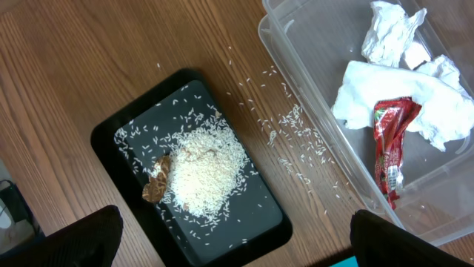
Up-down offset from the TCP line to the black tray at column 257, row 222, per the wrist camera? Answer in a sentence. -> That's 0.205 metres down, gripper frame.
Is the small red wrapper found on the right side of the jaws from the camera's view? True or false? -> true
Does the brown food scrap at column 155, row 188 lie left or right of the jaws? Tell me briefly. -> Left, no doubt.
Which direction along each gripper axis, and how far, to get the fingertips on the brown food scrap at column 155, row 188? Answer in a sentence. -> Go 0.119 metres left, 0.150 metres down and 0.207 metres forward.
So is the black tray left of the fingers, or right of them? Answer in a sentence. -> I'd say right.
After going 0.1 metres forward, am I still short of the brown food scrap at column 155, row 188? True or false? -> true
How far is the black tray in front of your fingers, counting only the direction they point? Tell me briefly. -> Roughly 0.195 metres ahead of the tips.
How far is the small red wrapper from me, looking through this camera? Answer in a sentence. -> The depth is 0.295 metres.
